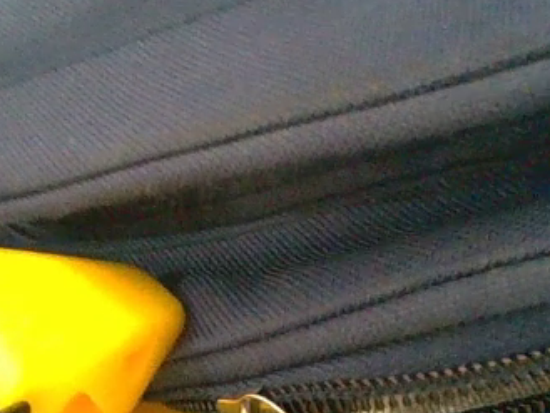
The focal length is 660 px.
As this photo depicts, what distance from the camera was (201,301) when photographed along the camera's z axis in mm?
95

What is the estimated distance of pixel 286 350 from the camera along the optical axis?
0.090 m

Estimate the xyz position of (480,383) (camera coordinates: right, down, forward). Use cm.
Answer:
(2.6, 2.3, 8.4)

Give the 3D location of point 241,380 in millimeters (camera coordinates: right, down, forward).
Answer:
(-5, 25, 92)

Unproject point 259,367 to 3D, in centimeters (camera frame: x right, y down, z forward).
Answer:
(-0.2, 2.3, 9.2)

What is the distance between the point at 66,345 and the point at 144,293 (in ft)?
0.053

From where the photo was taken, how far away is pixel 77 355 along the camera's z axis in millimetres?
79

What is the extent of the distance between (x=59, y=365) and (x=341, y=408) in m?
0.037

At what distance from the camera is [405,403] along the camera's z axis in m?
0.086

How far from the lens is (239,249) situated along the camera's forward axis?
9.0 centimetres

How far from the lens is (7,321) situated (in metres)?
0.078

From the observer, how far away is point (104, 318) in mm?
85

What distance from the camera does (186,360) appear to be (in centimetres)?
9.4

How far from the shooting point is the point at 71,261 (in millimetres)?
92

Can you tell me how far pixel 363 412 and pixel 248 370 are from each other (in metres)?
0.017
